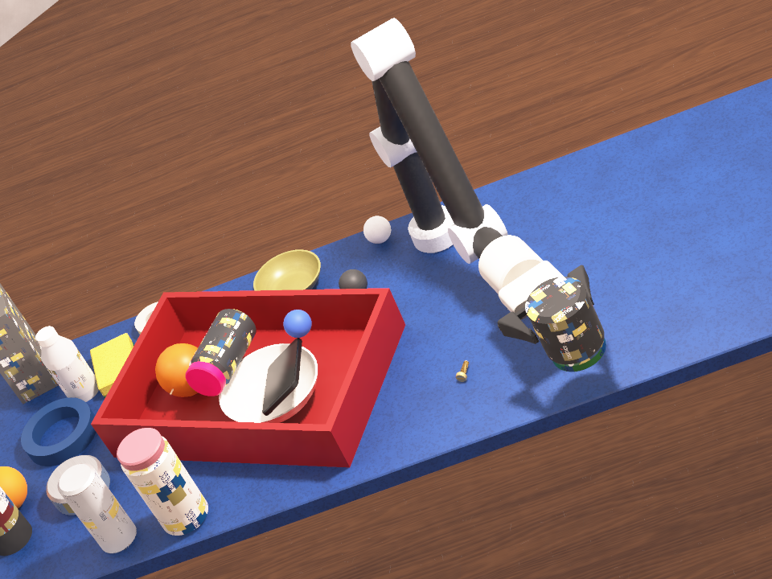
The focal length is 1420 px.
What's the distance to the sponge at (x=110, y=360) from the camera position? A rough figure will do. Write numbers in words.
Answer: two hundred sixteen centimetres
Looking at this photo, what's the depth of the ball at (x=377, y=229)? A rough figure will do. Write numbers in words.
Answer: two hundred seventeen centimetres
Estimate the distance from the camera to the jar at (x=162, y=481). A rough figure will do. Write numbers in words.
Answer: one hundred eighty-one centimetres
